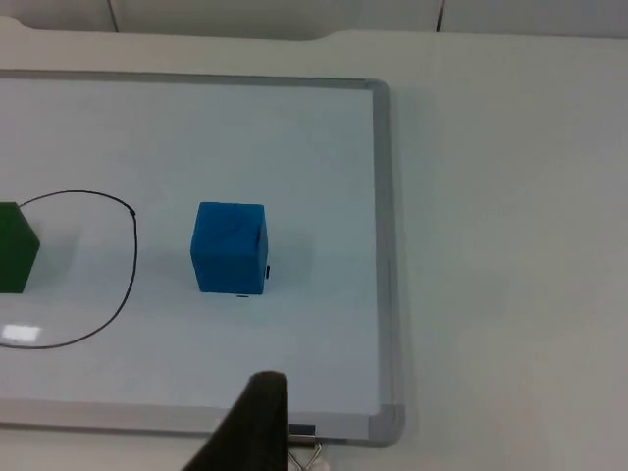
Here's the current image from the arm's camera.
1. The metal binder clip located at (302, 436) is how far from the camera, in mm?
about 388 mm
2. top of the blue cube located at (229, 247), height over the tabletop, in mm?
about 54 mm
